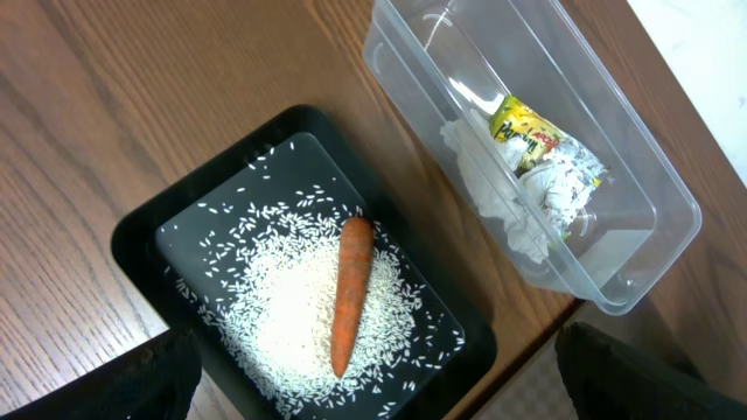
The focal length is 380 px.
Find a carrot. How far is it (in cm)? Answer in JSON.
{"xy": [356, 238], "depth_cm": 31.1}
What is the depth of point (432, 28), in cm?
38.2
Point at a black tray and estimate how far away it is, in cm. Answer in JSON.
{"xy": [154, 246], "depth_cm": 29.7}
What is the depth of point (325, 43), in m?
0.35
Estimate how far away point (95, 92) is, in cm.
30.2
